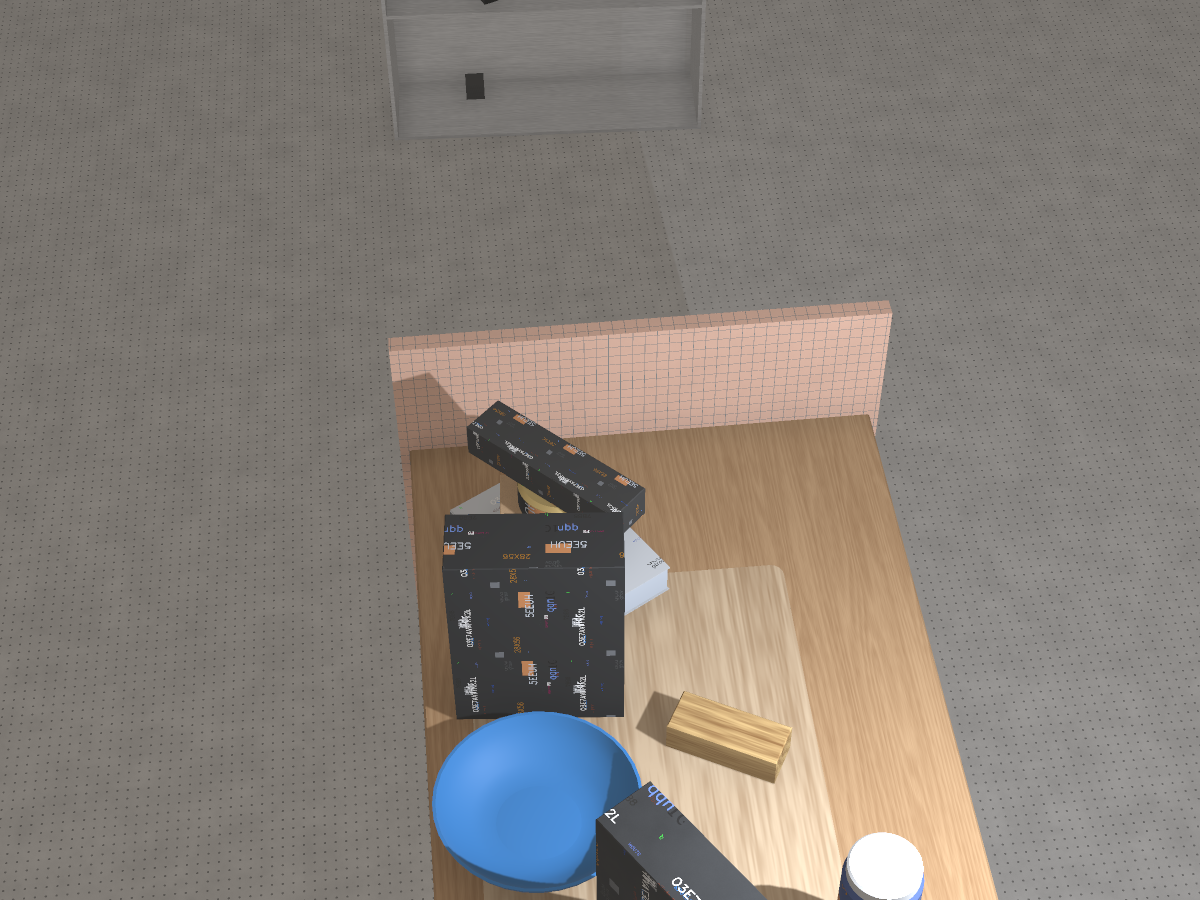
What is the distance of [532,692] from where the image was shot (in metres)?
1.924

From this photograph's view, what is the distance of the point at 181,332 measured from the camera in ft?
11.098

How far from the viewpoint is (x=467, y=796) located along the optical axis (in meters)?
1.880

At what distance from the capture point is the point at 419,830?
2.731m

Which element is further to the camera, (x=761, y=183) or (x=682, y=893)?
(x=761, y=183)

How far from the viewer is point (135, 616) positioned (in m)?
2.979

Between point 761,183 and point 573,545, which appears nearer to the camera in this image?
point 573,545

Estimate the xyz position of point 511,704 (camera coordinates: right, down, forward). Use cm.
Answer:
(-8.5, 24.3, 193.8)

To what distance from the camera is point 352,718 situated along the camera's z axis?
285.5 centimetres

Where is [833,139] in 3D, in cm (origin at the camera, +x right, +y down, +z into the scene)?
(42.8, -56.9, 371.7)

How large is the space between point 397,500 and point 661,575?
3.780ft

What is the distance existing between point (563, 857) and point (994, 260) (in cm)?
192.4

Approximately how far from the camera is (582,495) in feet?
6.351

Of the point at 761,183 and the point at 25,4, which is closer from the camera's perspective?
the point at 761,183

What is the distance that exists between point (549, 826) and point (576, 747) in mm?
81

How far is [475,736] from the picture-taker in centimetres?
189.2

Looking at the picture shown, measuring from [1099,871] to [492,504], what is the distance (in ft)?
3.585
